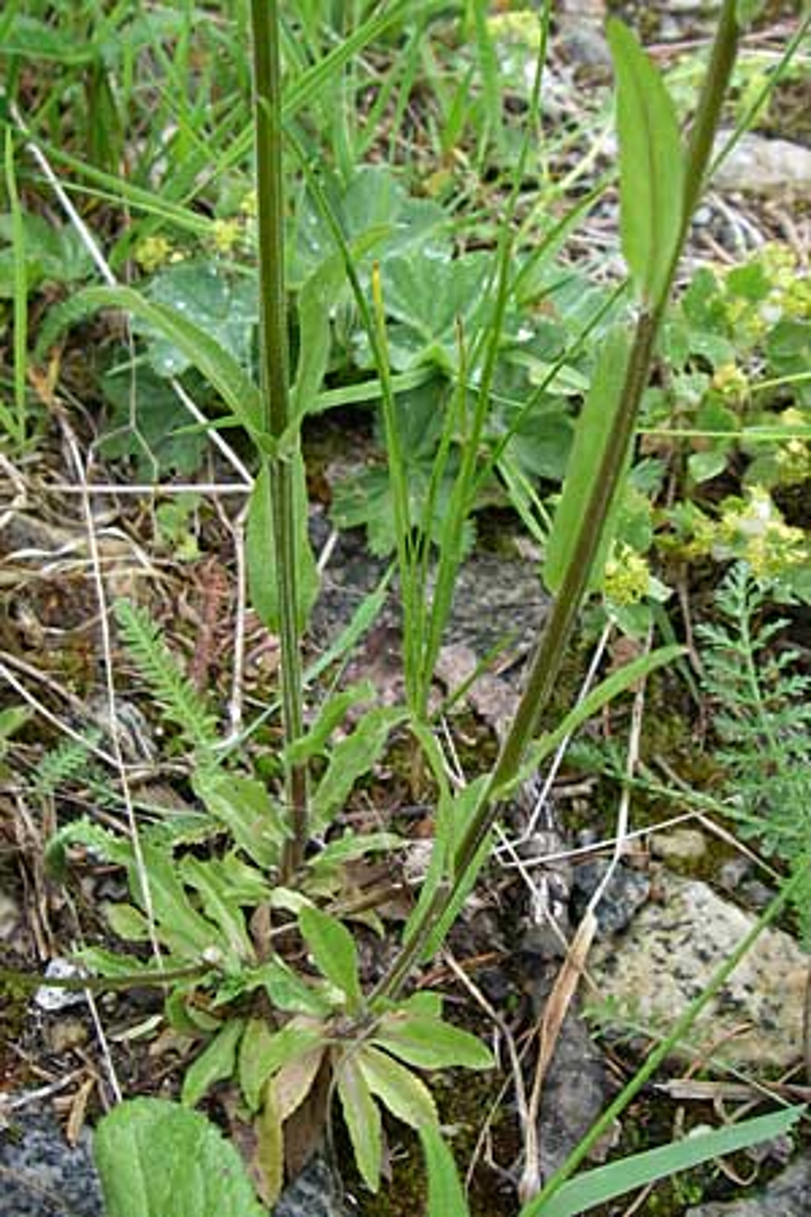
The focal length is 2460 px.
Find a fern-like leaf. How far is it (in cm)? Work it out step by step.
Position in the image: (166, 677)
Edges: (117, 601), (212, 750)
Size in pixels = √((212 − 117)² + (750 − 601)²) = 177 px
True size ≈ 5.0 cm
Distance = focal length × true size ÷ size in pixels = 2460 × 5.0 ÷ 177 = 69.5 cm
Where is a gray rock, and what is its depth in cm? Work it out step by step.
Position in the image: (571, 1093)
Edges: (547, 1177), (579, 1015)
Size in pixels = √((579 − 547)² + (1177 − 1015)²) = 165 px
True size ≈ 4.5 cm
Distance = focal length × true size ÷ size in pixels = 2460 × 4.5 ÷ 165 = 67.1 cm
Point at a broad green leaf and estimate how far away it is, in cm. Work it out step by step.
Position in the image: (647, 166)
Edges: (620, 22), (658, 304)
Size in pixels = √((658 − 620)² + (304 − 22)²) = 285 px
True size ≈ 5.4 cm
Distance = focal length × true size ÷ size in pixels = 2460 × 5.4 ÷ 285 = 46.6 cm
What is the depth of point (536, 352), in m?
0.80
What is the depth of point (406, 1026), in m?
0.65
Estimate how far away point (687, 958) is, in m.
0.70
